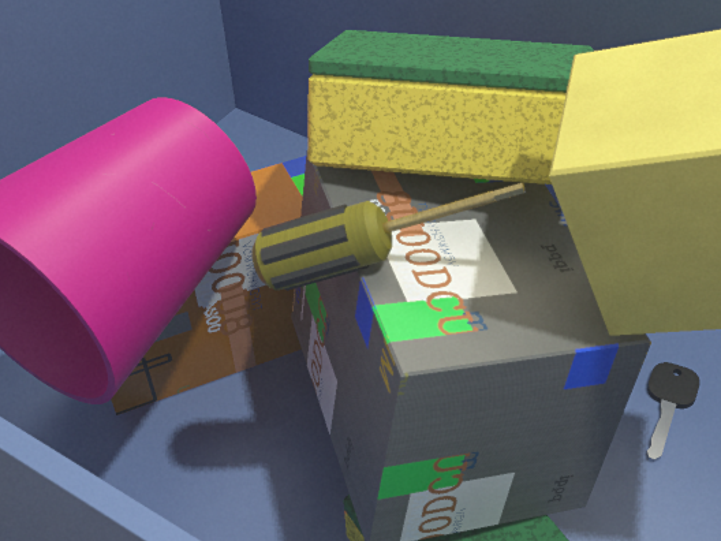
How far does the screwdriver @ x=343, y=239 lie from the point of view of this shot in centimetres?

33.1 centimetres

If I drew a straight line from the key @ x=669, y=399 to the screwdriver @ x=343, y=239, how long would it be in centimetres?

19.8 centimetres

The spot at x=475, y=156 vs the block @ x=694, y=182: how much deeper into the scene is the first in centimetres?

8.6 centimetres

Along the viewing direction, how far away is the key @ x=669, y=399 in centimetres?

45.0 centimetres

Compute the depth difference, the spot at x=691, y=347 minus the sponge @ x=439, y=104. Report lengths in centimetres.

11.9 centimetres

Which is further off, the spot at x=332, y=379 or the spot at x=246, y=107?

the spot at x=246, y=107

Please identify which of the spot at x=533, y=515 and the spot at x=403, y=413 is nearest the camera.

the spot at x=403, y=413

From the camera's point of view, is the spot at x=63, y=400 more than 25 centimetres away? Return a boolean.

true

